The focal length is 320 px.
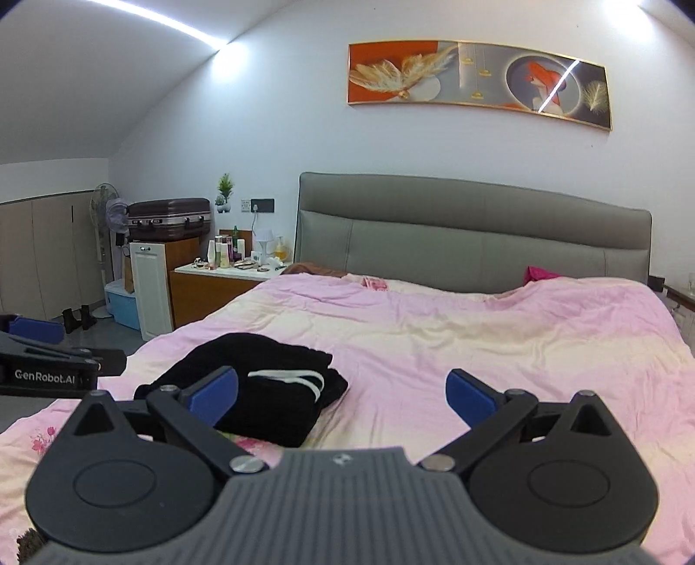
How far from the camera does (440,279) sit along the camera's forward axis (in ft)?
4.54

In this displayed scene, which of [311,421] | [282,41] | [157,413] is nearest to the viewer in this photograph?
[157,413]

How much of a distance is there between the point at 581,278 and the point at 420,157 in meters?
0.98

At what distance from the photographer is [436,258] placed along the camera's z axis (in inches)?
55.22

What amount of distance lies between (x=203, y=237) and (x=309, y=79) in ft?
4.01

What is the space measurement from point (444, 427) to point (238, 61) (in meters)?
2.32

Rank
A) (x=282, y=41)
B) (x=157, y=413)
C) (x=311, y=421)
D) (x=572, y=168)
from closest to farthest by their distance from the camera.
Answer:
(x=157, y=413)
(x=311, y=421)
(x=572, y=168)
(x=282, y=41)

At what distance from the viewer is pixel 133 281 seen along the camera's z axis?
196.4cm

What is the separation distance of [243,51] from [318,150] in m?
0.99

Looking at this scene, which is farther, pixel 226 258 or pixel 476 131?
pixel 226 258

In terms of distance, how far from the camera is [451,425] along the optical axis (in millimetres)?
534

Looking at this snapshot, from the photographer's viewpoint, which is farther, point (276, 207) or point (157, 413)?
point (276, 207)

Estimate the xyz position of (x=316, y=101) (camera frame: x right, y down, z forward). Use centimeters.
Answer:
(-16.0, -108.2, 162.2)

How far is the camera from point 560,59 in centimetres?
107.2

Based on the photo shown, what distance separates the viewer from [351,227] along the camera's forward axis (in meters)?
1.56

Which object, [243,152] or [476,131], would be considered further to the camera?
[243,152]

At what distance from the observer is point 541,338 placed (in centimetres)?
80.9

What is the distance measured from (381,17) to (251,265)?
1636mm

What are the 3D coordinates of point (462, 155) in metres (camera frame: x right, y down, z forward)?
(0.588, -0.679, 1.441)

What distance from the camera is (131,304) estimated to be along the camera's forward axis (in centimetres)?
204.1

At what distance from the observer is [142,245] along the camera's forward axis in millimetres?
1772

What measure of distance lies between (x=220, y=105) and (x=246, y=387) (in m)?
2.04

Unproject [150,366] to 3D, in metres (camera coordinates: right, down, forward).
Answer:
(-0.434, 0.168, 0.622)
